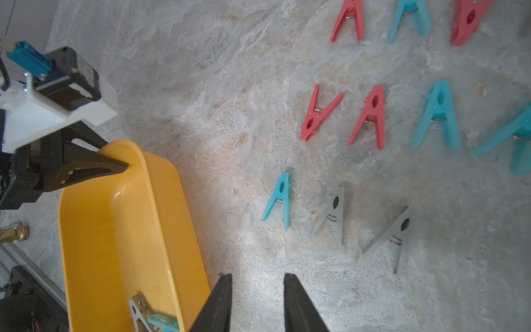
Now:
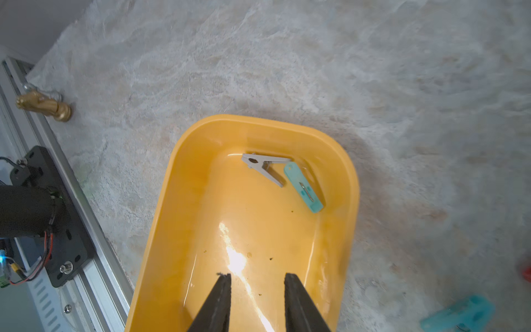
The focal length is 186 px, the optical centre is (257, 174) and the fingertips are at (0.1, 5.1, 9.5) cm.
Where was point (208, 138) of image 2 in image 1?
[85, 194]
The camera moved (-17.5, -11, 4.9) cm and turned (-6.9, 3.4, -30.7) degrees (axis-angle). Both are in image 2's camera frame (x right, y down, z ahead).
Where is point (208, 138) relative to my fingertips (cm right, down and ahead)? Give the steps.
In image 1: (85, 194)
Lens distortion: small
Corrected for the turn = (85, 194) rotated by (6.9, -3.4, 30.7) degrees = (80, 72)
Parallax in x = 80 - 208 = -128 px
Pixels from centre = 80 - 257 = -177 px
Depth = (focal length * move right - pixels from centre * move ahead) / parallax = (186 * (-17.5) - (-177) * 4.9) / (-128) = (-3255 - (-867.3)) / (-128) = -2387.7 / (-128) = 18.7 cm
Right of the camera: about -4.9 cm
Down from the camera: about -3.4 cm
Offset = (right, down, depth) - fingertips = (-4.9, -3.4, 18.7) - (0.1, 5.1, 9.5) = (-5.0, -8.5, 9.2) cm
Would the fingertips close on that exact spot? no
